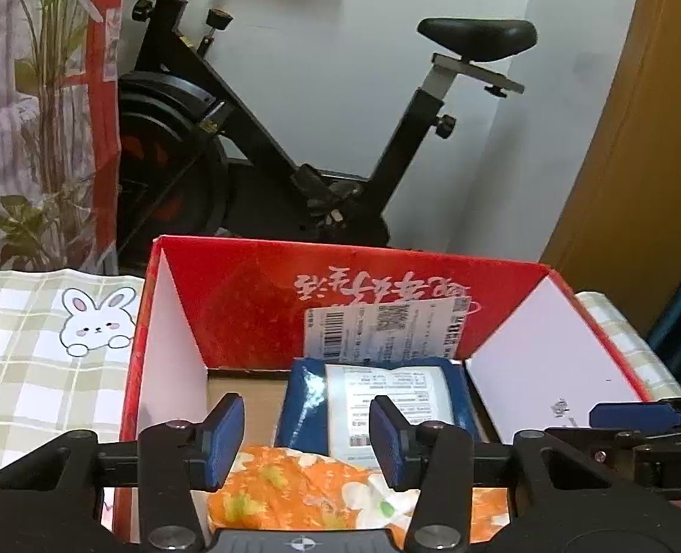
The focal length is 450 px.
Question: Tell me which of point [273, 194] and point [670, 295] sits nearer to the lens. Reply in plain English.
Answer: From the camera's viewpoint, the closer of point [273, 194] and point [670, 295] is point [670, 295].

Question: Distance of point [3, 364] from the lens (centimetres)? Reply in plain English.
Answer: As far as I can tell, point [3, 364] is 29.1 cm from the camera.

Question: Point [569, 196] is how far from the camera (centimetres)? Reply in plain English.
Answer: Measured from the camera, point [569, 196] is 71.8 cm away.

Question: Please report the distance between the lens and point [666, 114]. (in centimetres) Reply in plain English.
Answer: Measured from the camera, point [666, 114] is 54.4 cm away.

